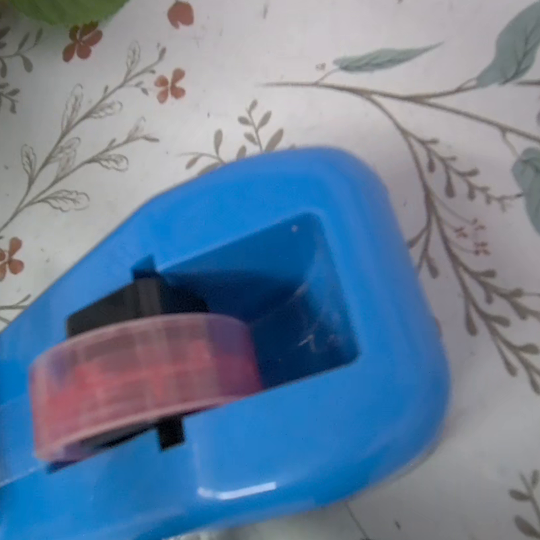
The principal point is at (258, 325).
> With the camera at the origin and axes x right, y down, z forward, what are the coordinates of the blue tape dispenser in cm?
(0.0, -1.0, 9.3)
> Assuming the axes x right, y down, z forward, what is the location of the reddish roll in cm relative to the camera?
(-2.3, 0.9, 7.9)
